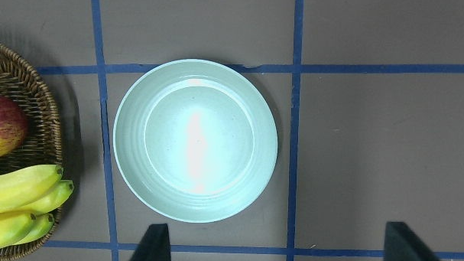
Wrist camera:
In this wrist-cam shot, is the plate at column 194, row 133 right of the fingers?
No.

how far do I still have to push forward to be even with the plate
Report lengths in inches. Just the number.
11.1

